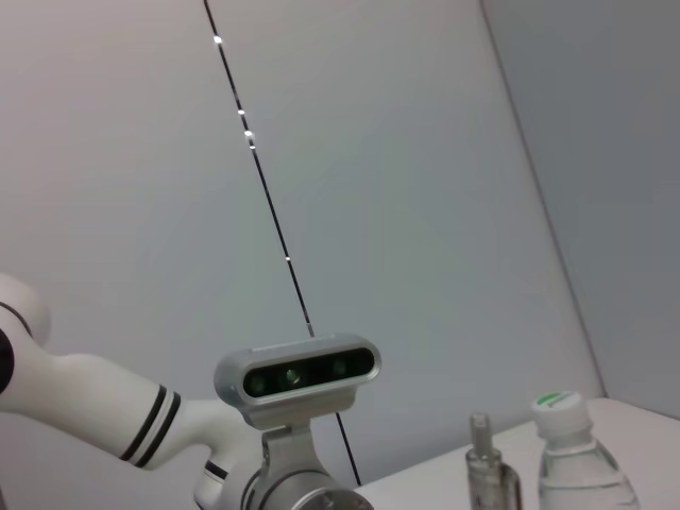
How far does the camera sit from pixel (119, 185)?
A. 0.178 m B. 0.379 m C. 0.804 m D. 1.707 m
C
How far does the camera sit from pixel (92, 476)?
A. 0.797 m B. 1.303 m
A
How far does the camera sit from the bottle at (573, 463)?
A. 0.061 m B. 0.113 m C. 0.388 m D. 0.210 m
C
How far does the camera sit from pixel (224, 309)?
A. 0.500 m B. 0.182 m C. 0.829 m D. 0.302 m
C
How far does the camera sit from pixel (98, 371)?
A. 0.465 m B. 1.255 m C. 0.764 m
A
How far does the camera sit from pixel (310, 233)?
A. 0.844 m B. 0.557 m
A
